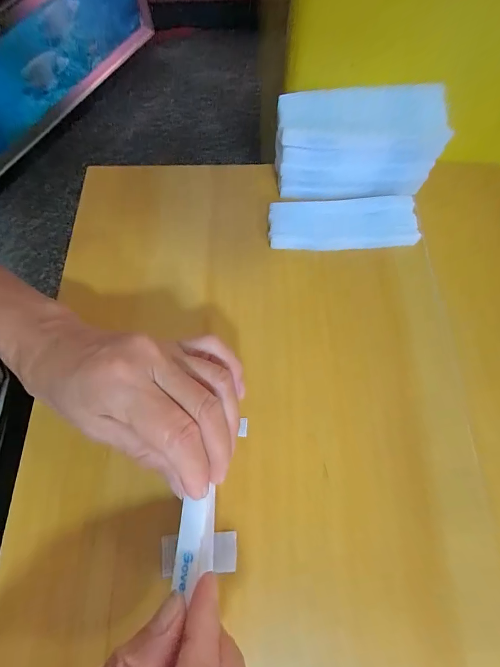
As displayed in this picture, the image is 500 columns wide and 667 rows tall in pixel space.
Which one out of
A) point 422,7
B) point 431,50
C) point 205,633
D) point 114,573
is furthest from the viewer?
point 431,50

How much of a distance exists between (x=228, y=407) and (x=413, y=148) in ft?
0.78

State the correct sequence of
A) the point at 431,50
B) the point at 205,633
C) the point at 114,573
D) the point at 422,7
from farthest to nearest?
the point at 431,50 → the point at 422,7 → the point at 114,573 → the point at 205,633

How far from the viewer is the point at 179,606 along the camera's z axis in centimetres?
14.4

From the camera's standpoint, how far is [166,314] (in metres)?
0.25

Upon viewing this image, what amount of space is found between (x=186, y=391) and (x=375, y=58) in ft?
1.07

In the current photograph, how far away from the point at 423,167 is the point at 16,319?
12.33 inches

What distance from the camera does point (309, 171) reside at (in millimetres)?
262

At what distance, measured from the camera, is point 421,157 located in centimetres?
25.2

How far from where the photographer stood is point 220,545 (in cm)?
19.4

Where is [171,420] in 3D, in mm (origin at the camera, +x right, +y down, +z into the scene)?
(-36, 40, 148)

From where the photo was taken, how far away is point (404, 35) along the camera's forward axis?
264 millimetres

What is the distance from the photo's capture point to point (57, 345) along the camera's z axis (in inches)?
6.82

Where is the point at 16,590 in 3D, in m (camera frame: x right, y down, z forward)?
(-0.141, 0.154, 0.193)

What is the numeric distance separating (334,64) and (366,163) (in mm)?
108

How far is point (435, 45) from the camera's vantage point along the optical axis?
275mm

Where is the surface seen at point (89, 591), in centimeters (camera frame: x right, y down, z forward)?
(-9.6, 15.4, 19.2)

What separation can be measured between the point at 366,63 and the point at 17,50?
998mm

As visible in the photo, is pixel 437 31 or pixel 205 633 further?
pixel 437 31

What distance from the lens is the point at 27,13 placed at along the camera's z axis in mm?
857

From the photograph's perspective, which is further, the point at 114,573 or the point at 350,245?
the point at 350,245

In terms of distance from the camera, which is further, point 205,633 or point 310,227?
point 310,227

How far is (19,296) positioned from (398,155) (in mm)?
290
